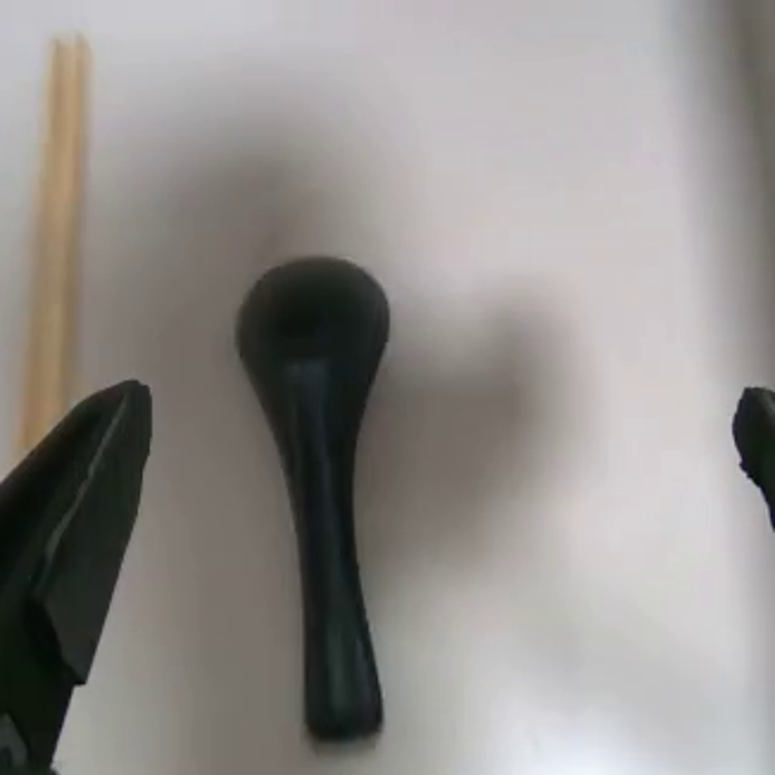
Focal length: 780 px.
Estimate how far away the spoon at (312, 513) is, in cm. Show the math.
Actual span ~ 14.9 cm
Edges: (312, 257), (312, 735)
Span in the image = 735 - 257 = 478 px
Distance from the camera = focal length * actual span / span in the image = 780 * 14.9 / 478 = 24.3 cm
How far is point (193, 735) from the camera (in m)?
0.233
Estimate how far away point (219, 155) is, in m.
0.272
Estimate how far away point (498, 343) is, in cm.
25.5
